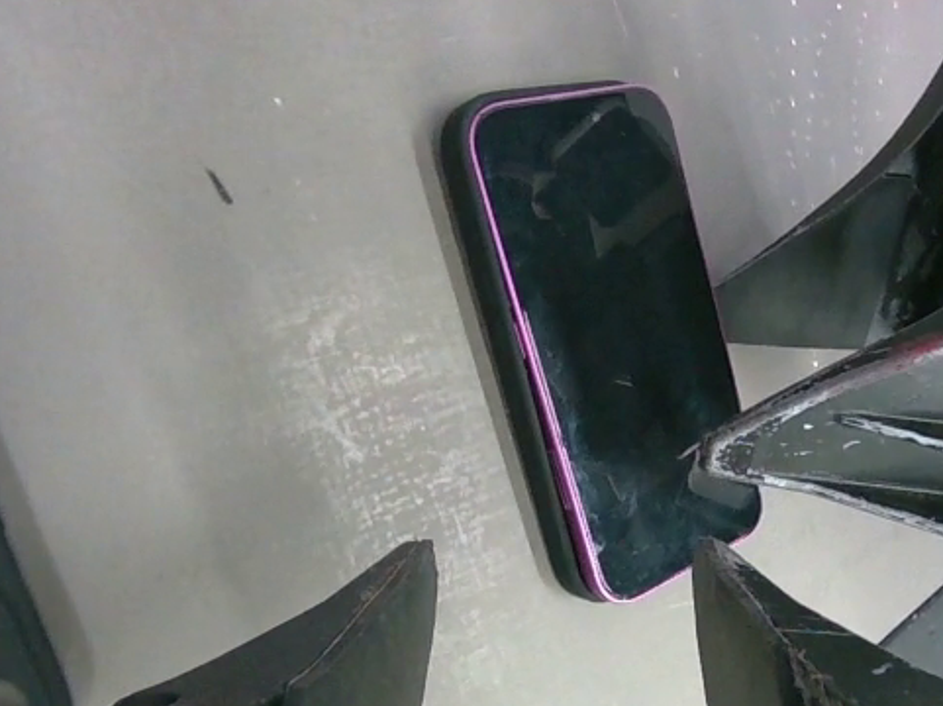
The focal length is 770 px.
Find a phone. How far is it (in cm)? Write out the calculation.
Pixel: (606, 324)
Edges: (540, 88), (661, 583)
Size in the image = √((661 - 540)² + (583 - 88)²) = 510 px
Actual size ≈ 15.1 cm
Distance = focal length × actual size / size in the image = 770 × 15.1 / 510 = 22.8 cm
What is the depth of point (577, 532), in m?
0.227
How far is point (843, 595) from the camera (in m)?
0.330
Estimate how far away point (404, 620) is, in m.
0.120
